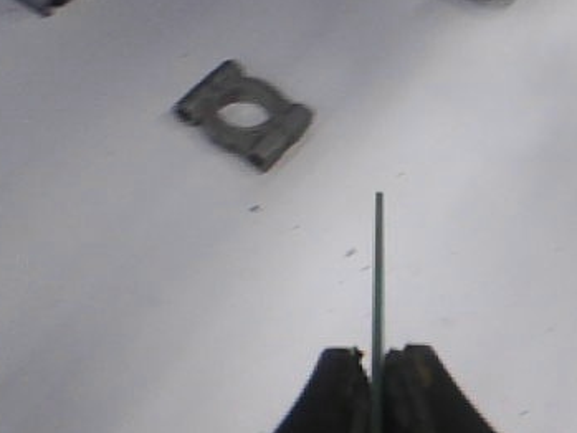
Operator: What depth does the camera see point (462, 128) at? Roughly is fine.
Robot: 0.41 m
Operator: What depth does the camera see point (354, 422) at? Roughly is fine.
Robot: 0.10 m
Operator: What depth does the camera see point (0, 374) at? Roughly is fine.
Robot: 0.31 m
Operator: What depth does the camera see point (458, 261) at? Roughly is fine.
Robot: 0.36 m
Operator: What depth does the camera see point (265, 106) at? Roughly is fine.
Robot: 0.39 m
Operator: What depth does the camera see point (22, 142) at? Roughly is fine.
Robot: 0.37 m
